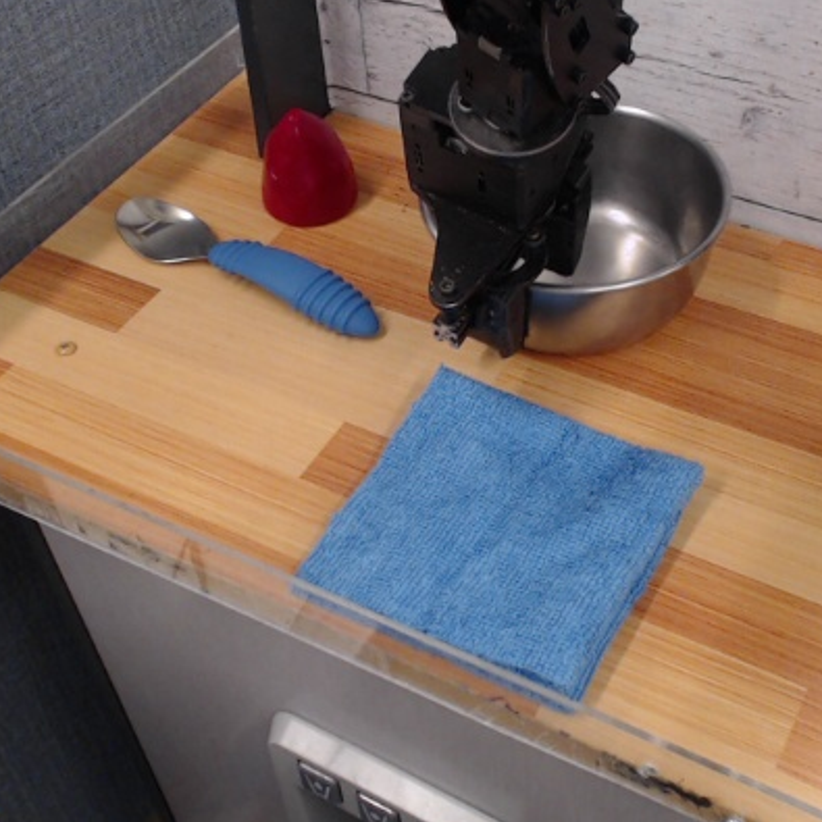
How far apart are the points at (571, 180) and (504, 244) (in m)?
0.047
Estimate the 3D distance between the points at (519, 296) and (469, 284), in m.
0.027
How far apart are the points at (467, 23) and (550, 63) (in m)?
0.031
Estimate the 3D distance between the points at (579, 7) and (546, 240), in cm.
15.1
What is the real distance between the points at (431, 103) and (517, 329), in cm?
9.2
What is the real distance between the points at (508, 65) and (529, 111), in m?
0.017
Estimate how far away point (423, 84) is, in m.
0.402
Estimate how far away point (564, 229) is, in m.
0.475
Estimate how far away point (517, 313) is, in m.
0.443
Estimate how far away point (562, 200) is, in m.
0.460
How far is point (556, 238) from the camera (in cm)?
48.2
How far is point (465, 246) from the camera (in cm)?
42.3
